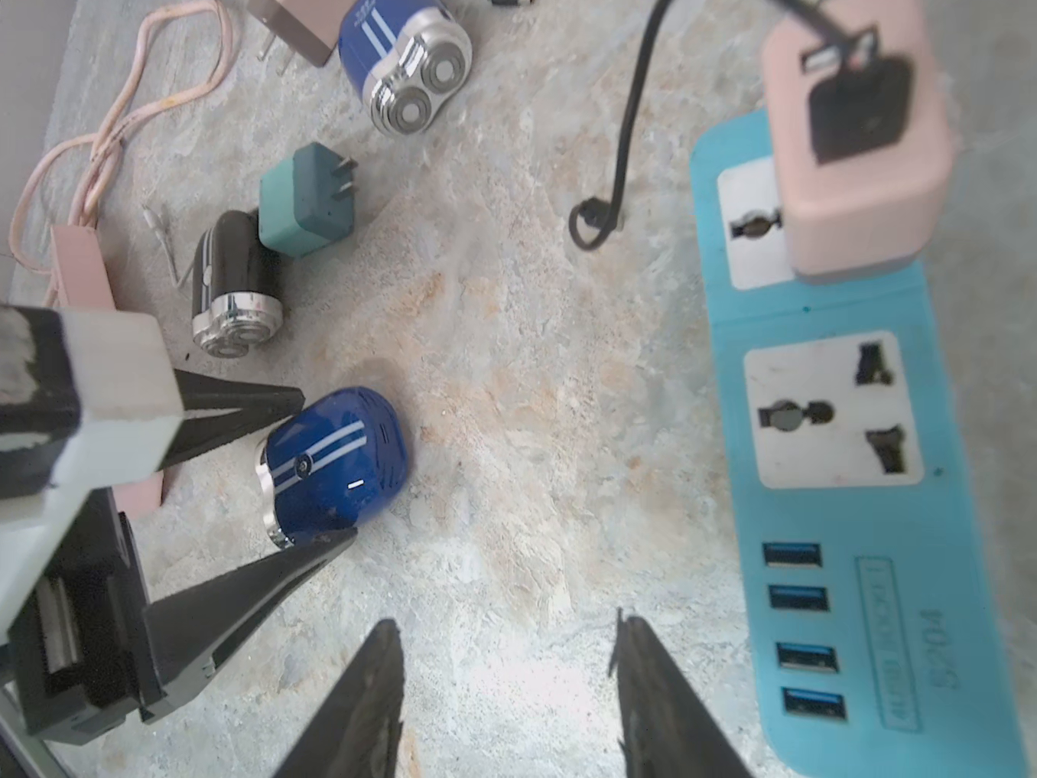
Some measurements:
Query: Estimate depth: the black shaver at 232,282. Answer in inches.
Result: 10.6
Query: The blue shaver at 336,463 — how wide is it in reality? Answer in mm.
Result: 66
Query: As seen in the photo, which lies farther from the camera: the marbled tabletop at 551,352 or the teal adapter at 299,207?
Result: teal adapter
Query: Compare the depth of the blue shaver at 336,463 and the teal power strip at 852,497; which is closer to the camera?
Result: teal power strip
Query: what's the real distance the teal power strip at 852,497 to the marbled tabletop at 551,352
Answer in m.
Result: 0.108
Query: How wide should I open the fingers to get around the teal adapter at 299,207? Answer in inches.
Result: 2.0
